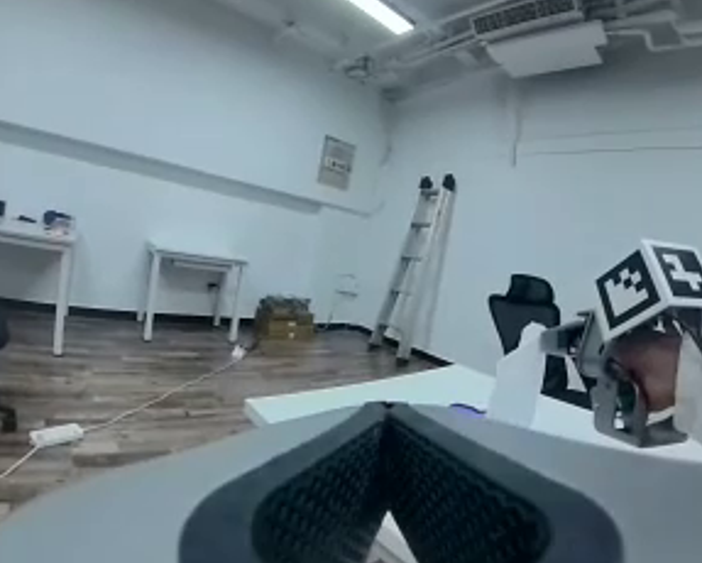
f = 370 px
Q1. how far away is the point at (590, 219) from the camera in this shot
Give it in centimeters. Roughly is fine. Don't use digits.
A1. two hundred forty-seven centimetres

Q2. If you measured from the camera, would the point at (62, 414) or the point at (666, 133) be closer?
A2. the point at (62, 414)

Q3. Does the gap between the lens and the point at (189, 228) exceed 600 centimetres? (yes/no)
A3. no

Q4. Range to the point at (341, 94)? Give it in centimeters. Roughly is fine. Don't use digits.
A4. three hundred seventy-seven centimetres

Q5. I want to know how far the point at (634, 206) is from the camera. Give it in centimeters. Roughly is fine. Don't use digits.
A5. two hundred twenty centimetres

Q6. What's the camera depth reading for the point at (123, 25)? Give it in centimeters. Roughly is fine. Don't use digits.
A6. two hundred forty centimetres

